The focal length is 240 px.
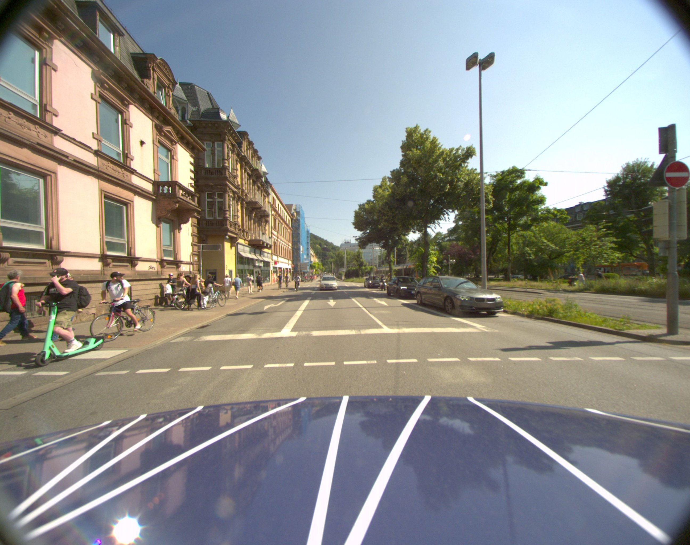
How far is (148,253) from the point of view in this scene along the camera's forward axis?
38.8ft

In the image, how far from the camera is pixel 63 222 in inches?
315

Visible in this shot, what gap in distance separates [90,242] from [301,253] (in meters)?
56.4

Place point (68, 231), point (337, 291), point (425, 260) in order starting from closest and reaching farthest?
point (68, 231), point (425, 260), point (337, 291)

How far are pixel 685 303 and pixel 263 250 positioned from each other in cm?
3519

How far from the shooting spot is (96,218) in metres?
9.16

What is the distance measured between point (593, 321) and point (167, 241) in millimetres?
19252

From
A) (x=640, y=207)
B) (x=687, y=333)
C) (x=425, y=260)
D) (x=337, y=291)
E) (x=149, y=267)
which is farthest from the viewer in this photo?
(x=640, y=207)

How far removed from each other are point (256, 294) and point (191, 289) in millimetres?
9531

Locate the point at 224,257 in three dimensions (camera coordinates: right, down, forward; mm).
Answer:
(-10259, -1453, 20429)

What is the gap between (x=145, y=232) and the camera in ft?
38.1

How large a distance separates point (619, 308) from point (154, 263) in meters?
21.8

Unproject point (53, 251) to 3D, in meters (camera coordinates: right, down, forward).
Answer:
(-9.29, -0.74, 7.70)

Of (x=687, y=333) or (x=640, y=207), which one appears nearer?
(x=687, y=333)

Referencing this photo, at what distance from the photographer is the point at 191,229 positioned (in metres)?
15.5

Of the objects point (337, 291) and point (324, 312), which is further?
point (337, 291)

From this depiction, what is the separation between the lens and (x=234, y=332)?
7.38 meters

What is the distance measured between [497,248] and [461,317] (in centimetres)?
3339

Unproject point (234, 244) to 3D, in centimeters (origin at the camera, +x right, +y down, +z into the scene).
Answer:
(-1008, -275, 2176)

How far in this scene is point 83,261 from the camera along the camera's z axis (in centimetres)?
865

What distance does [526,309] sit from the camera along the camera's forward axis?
9476 millimetres

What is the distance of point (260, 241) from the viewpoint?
26.9m
